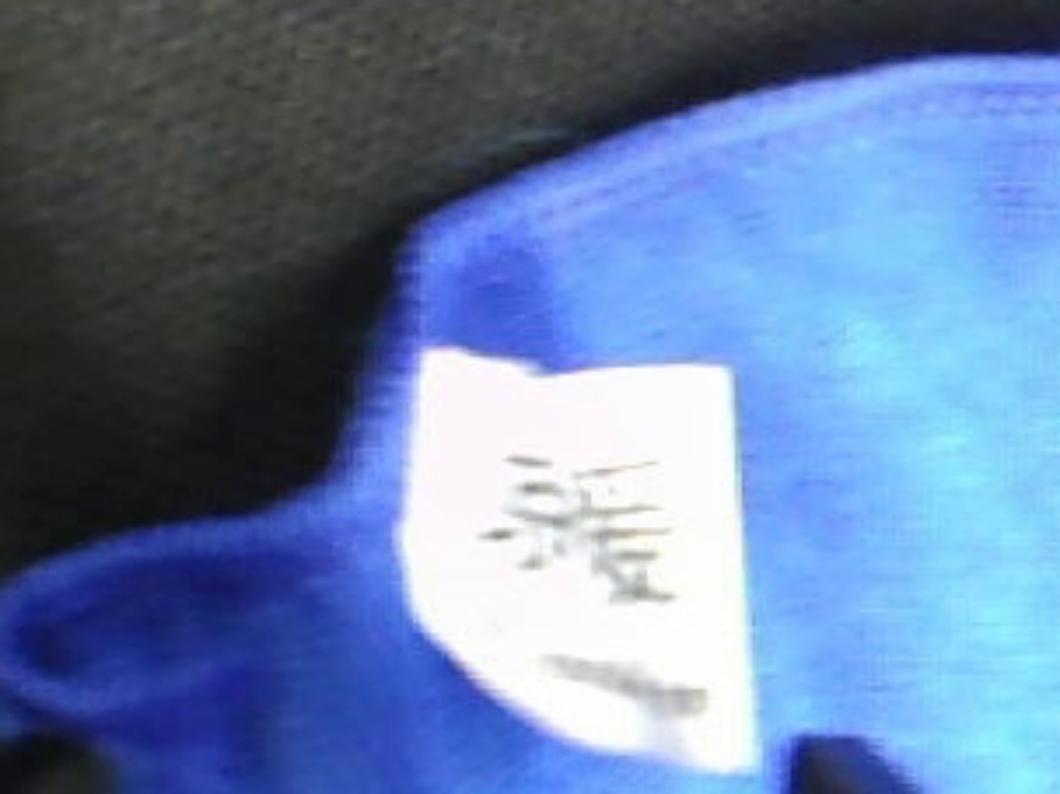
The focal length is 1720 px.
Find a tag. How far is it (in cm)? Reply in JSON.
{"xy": [589, 557], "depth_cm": 12.6}
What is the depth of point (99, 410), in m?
0.11
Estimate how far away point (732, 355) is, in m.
0.13
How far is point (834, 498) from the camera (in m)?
0.13
